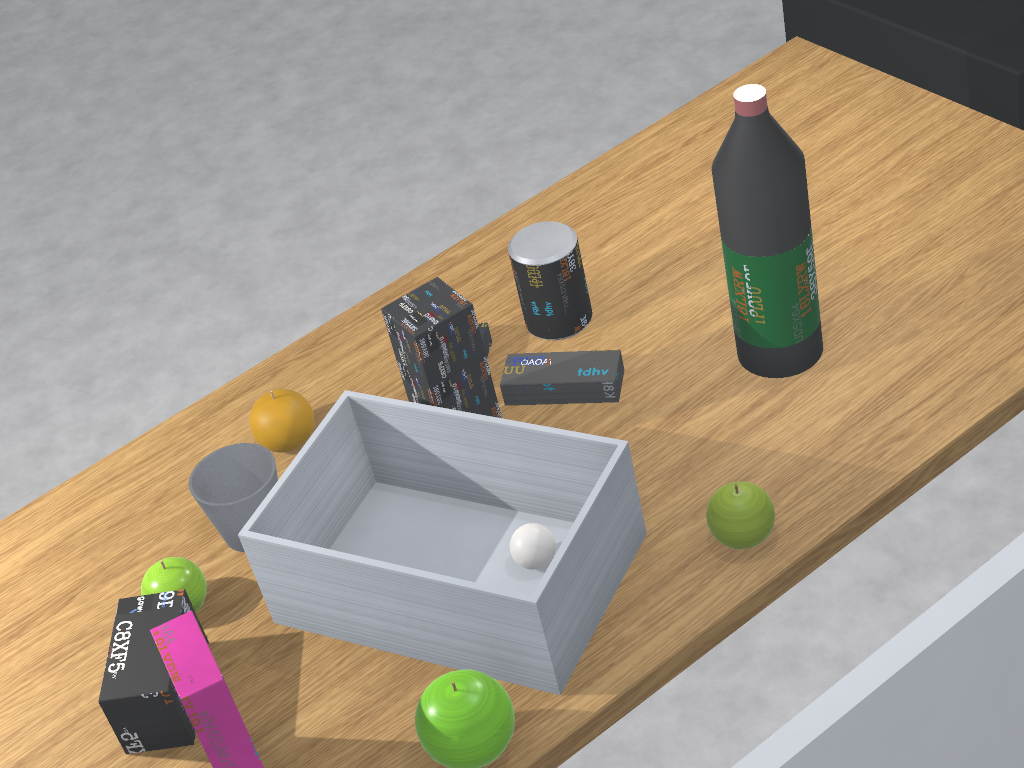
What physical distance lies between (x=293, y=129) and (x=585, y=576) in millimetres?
2305

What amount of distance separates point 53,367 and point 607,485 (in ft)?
6.197

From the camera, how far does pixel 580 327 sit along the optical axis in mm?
1912

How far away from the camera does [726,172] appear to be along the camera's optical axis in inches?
65.66

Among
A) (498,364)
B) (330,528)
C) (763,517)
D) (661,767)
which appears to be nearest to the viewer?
(763,517)

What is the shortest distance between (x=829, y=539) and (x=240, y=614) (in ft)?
1.830

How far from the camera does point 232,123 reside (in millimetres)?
3759

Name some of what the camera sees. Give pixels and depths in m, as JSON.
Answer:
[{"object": "can", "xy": [550, 280], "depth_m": 1.860}, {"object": "ball", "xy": [532, 546], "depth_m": 1.634}]

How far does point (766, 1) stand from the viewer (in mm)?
3724

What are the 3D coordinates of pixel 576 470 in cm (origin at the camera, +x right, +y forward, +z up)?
(6.0, 164.6, -8.0)

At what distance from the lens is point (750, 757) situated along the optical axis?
1036 mm

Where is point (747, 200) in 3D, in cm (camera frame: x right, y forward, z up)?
(22.0, 166.6, 17.1)

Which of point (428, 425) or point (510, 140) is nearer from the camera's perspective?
point (428, 425)

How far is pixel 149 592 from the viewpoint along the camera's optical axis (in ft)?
5.487

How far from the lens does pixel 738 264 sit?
172.7 centimetres

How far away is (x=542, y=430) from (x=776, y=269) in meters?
0.286

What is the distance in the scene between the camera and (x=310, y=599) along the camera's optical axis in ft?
5.319

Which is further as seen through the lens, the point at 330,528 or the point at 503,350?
the point at 503,350
